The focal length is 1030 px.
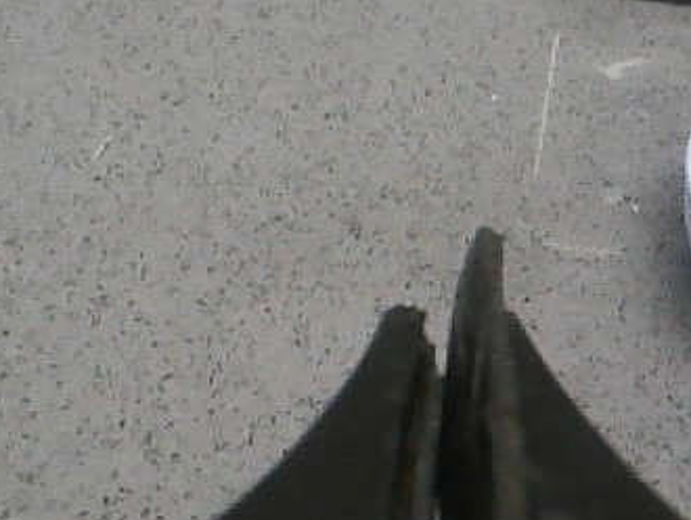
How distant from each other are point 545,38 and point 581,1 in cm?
3.6

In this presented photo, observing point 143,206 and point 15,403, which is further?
point 143,206

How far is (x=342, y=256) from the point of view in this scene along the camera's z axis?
14.18 inches

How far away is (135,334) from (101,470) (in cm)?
4.7

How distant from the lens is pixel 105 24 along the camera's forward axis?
0.442m

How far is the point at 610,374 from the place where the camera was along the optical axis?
33.0cm

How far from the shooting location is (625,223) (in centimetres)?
37.2

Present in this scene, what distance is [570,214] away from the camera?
14.73 inches

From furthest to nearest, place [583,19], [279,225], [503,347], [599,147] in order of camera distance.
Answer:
[583,19]
[599,147]
[279,225]
[503,347]

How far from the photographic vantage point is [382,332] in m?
0.107

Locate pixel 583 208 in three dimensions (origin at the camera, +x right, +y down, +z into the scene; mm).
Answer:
(88, -19, 377)

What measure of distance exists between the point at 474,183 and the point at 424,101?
0.162ft

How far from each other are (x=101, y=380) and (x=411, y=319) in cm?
23.6

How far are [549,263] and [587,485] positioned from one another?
0.941 ft

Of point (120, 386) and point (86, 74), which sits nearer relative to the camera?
point (120, 386)

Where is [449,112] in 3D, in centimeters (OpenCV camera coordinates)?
(4.1, -5.9, 40.9)

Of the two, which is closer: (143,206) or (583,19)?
(143,206)

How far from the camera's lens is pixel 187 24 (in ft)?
1.454

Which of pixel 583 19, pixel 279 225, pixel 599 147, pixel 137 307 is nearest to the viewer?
pixel 137 307

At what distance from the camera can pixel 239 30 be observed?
17.39 inches

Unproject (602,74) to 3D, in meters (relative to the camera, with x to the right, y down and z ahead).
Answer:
(0.109, -0.079, 0.427)

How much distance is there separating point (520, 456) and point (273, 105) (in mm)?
340

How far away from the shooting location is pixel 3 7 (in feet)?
1.471
